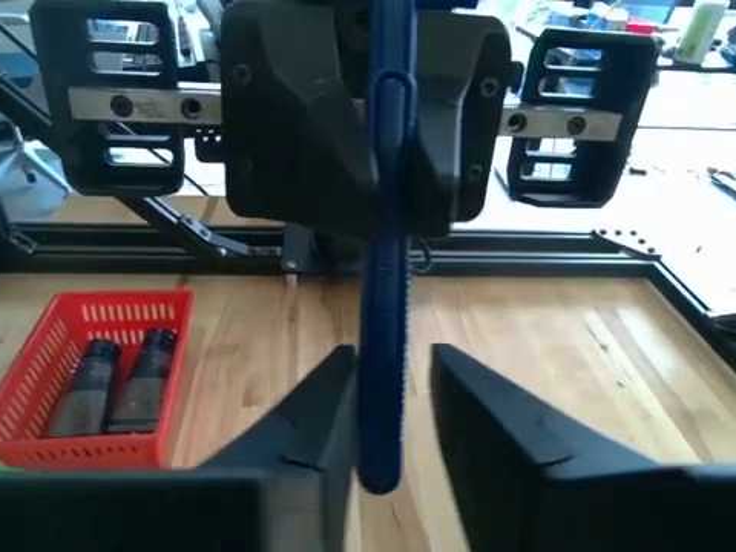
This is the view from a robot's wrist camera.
the thin blue stick distance from fingertips: 24 millimeters
